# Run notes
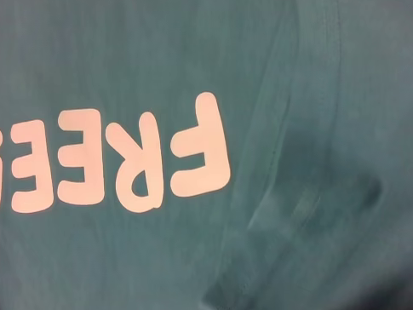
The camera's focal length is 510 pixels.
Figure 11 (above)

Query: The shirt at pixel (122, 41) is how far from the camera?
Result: About 27.6 cm.
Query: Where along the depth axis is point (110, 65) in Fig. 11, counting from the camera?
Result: Estimated at 28.0 cm.
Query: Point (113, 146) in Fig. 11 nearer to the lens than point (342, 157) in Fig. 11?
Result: no
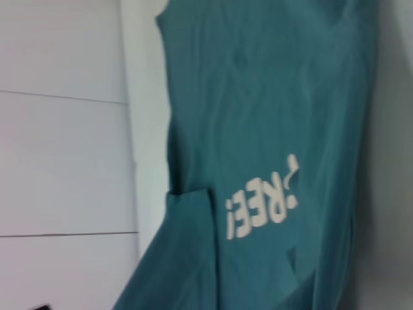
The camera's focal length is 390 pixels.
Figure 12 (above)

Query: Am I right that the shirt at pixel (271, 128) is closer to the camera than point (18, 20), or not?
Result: yes
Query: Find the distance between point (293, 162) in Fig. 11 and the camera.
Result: Estimated at 21.6 cm.
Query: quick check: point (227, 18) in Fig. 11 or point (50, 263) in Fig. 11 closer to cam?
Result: That's point (227, 18) in Fig. 11.
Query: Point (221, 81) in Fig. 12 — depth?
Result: I'd say 51.2 cm.
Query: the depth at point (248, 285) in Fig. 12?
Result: Around 43.7 cm.
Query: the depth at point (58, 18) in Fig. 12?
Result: Depth: 126.1 cm.
